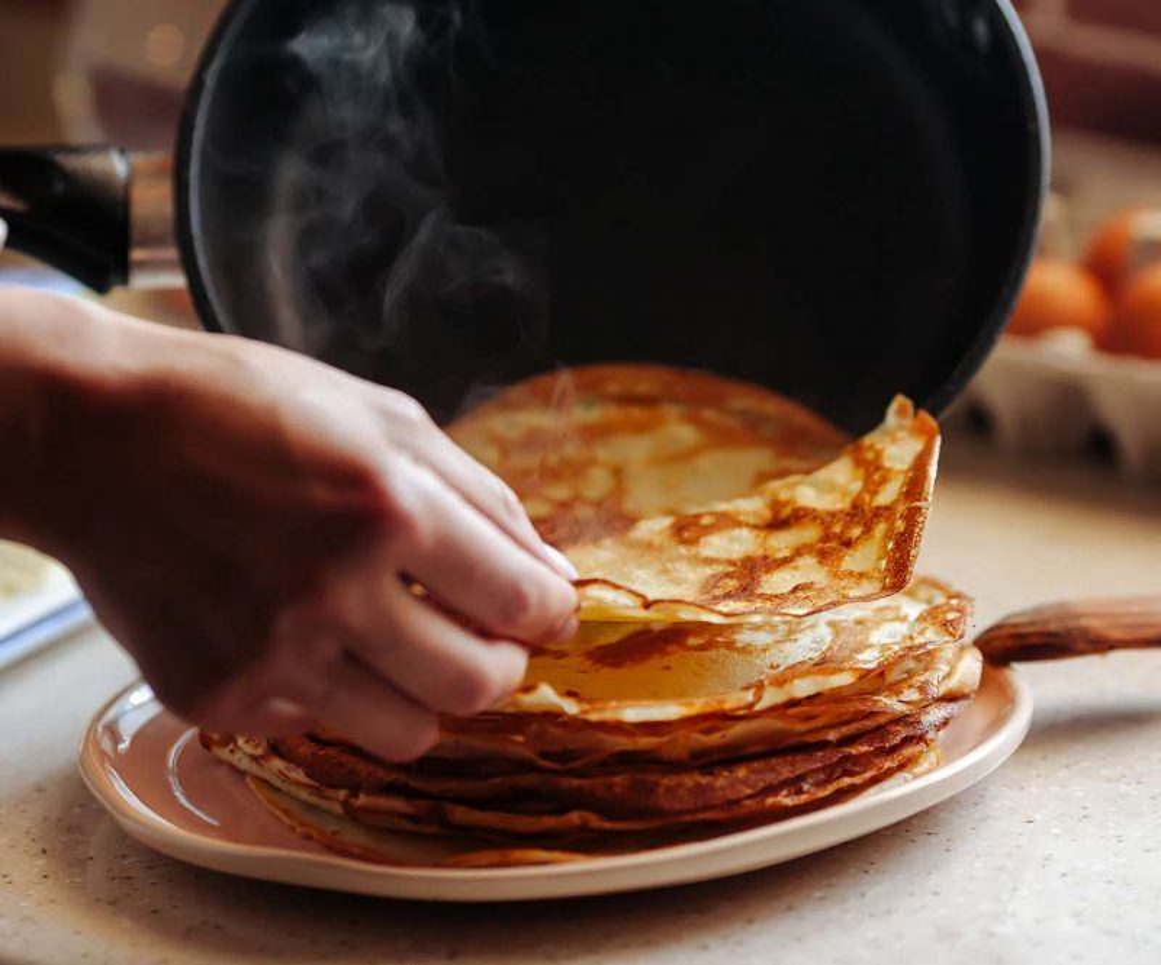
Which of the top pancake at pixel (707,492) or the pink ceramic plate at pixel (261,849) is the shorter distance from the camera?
The pink ceramic plate
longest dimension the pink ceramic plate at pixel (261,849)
23.3 cm
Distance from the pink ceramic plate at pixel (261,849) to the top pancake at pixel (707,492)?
23.1 cm
